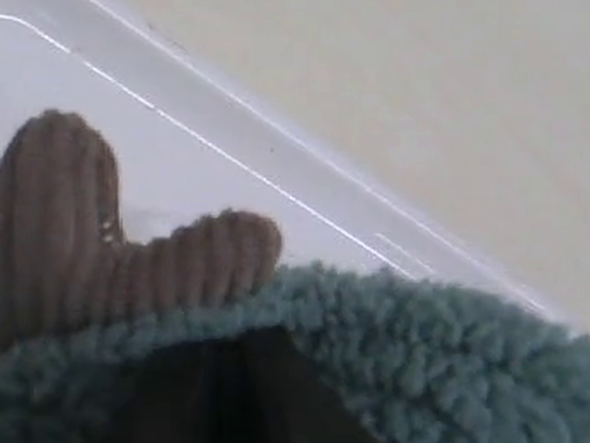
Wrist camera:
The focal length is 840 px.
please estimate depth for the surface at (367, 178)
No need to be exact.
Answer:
28 cm.
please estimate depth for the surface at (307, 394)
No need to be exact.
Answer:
10 cm.
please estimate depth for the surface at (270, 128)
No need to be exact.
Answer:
27 cm.
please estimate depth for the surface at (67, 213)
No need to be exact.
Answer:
12 cm.
